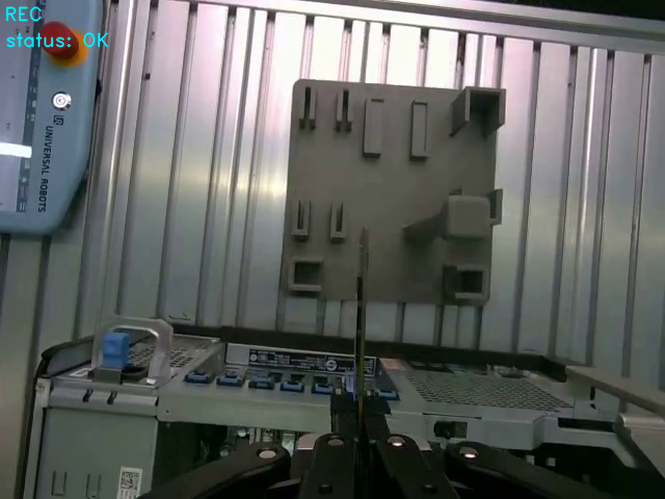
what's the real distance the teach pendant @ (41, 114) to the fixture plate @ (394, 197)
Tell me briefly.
roughly 0.337 m
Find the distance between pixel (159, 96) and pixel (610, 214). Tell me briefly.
Just about 0.478 m.
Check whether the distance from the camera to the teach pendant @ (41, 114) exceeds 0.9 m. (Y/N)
N
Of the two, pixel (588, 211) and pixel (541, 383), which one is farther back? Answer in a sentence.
The more distant is pixel (588, 211).
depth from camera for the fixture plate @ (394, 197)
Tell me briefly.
Estimated at 0.409 m.
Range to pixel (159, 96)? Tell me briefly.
About 0.412 m.
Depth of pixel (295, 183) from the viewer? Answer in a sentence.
I'd estimate 0.407 m.
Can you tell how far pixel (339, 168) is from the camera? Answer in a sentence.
Pixel (339, 168) sits about 0.408 m away.
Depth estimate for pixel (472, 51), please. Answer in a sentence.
It's roughly 0.424 m from the lens.
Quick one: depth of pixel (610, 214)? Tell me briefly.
Close to 0.423 m.
